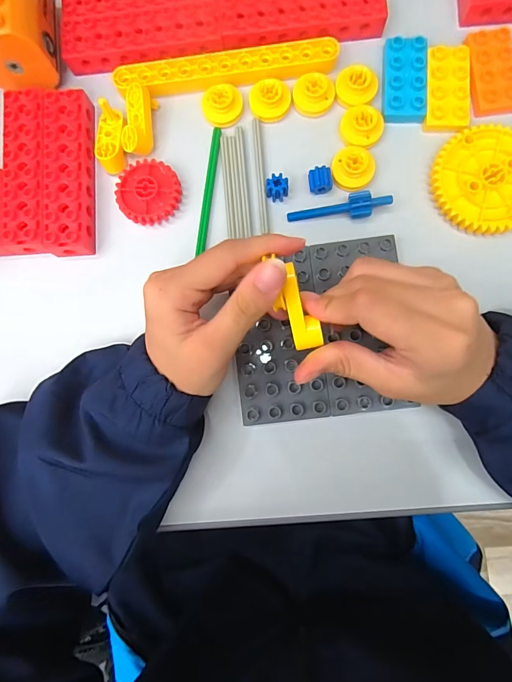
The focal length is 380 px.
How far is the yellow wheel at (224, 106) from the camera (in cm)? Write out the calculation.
Edge pixels: (222, 83), (222, 128)
Real size ≈ 3.5 cm
Size in pixels = 128 − 83 = 45 px
Distance from the camera = focal length × real size / size in pixels = 380 × 3.5 / 45 = 29.6 cm
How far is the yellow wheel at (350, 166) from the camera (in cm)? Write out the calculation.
Edge pixels: (351, 145), (351, 192)
Real size ≈ 3.5 cm
Size in pixels = 192 − 145 = 47 px
Distance from the camera = focal length × real size / size in pixels = 380 × 3.5 / 47 = 28.3 cm
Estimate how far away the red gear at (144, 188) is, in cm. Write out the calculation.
Edge pixels: (114, 193), (182, 192)
Real size ≈ 5.3 cm
Size in pixels = √((182 − 114)² + (193 − 192)²) = 68 px
Distance from the camera = focal length × real size / size in pixels = 380 × 5.3 / 68 = 29.6 cm
